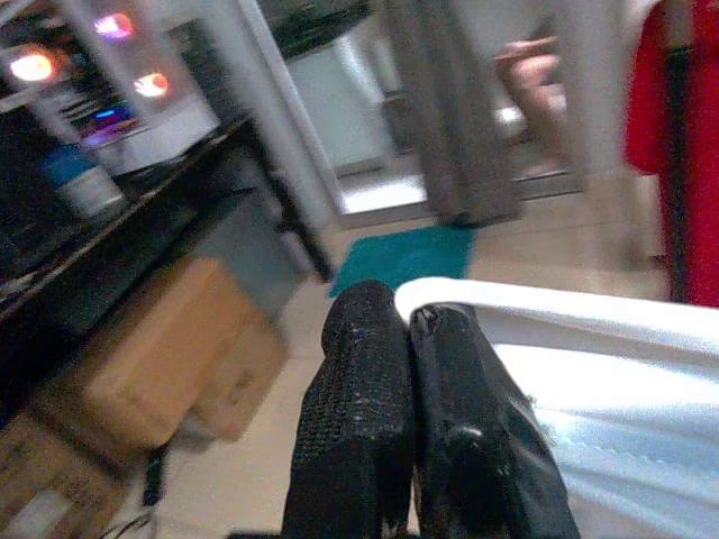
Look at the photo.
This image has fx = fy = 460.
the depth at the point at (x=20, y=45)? It's roughly 95.5 centimeters from the lens.
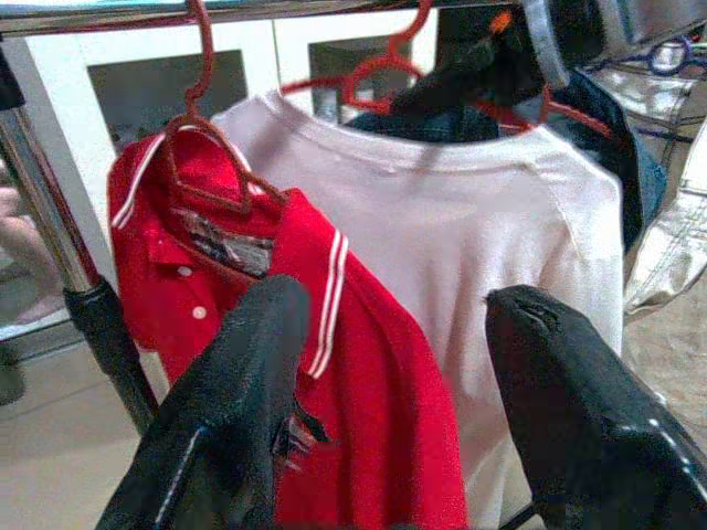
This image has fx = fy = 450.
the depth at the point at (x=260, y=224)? It's roughly 34.7 centimeters from the lens.
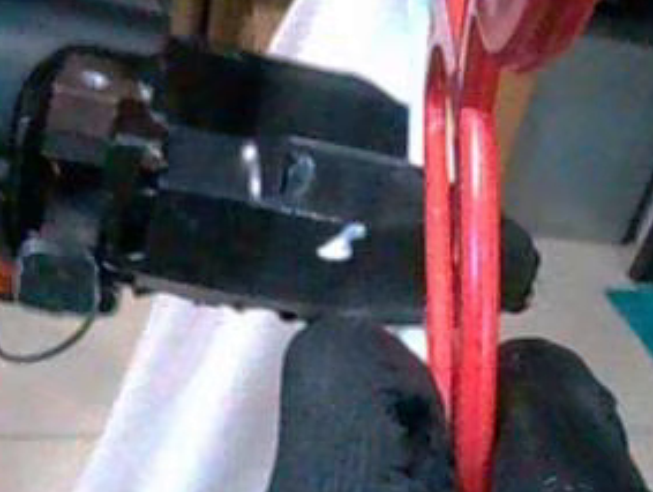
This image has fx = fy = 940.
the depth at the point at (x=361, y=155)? It's roughly 14.7 centimeters from the lens.
